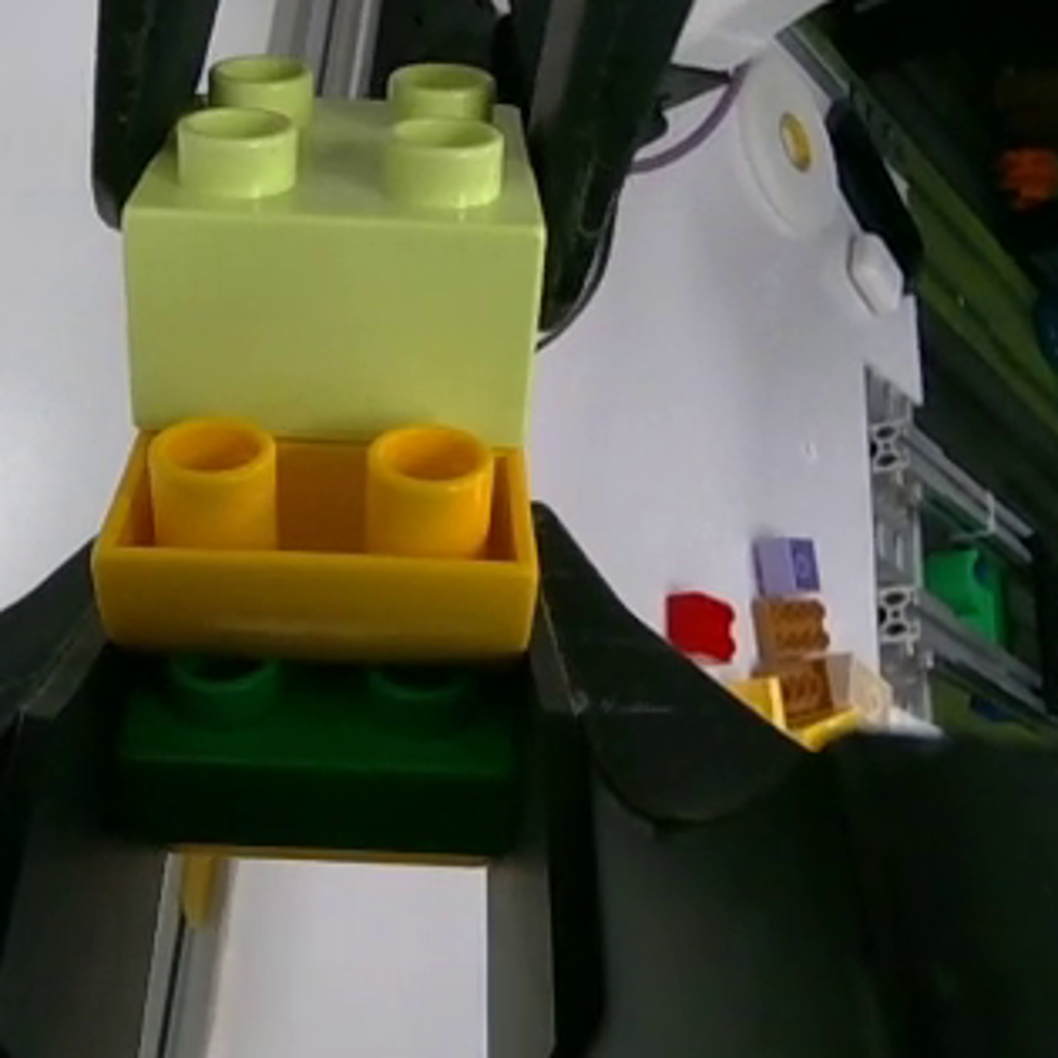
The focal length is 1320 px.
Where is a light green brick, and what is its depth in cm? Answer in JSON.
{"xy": [327, 307], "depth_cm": 10.3}
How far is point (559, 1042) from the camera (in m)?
0.07
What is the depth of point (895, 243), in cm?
99.5
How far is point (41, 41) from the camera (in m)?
0.47
